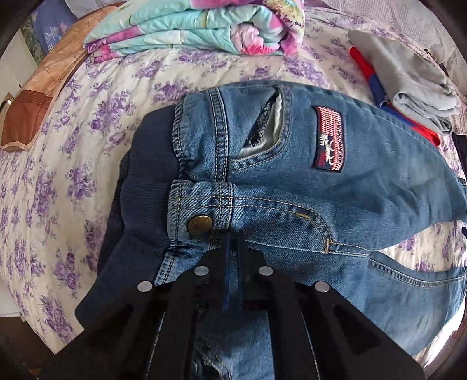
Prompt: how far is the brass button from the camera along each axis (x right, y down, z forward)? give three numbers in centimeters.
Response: [-2.0, 2.0, 10.7]

